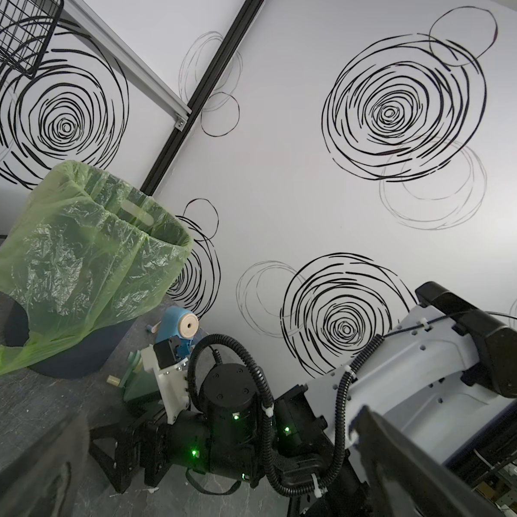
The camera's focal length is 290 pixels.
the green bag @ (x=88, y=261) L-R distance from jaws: Left by 0.143 m.
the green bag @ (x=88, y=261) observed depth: 0.316 m.
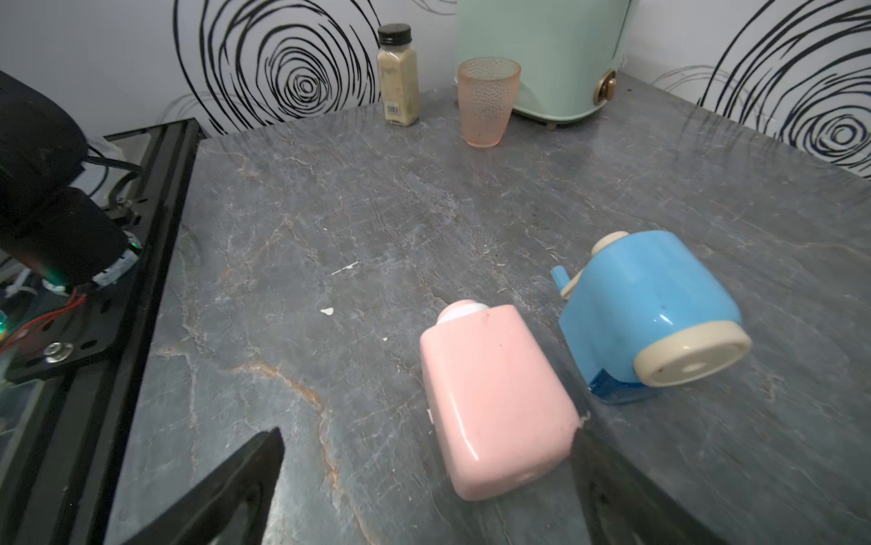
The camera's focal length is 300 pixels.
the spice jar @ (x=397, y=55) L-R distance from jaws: Left by 0.041 m.
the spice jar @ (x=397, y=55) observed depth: 0.384 m.
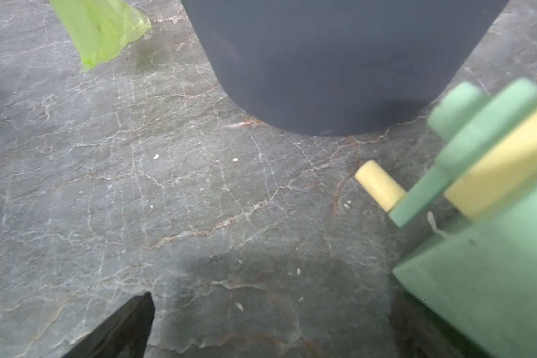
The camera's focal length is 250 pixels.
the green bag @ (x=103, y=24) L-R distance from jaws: Left by 0.082 m.
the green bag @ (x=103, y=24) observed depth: 0.120 m.
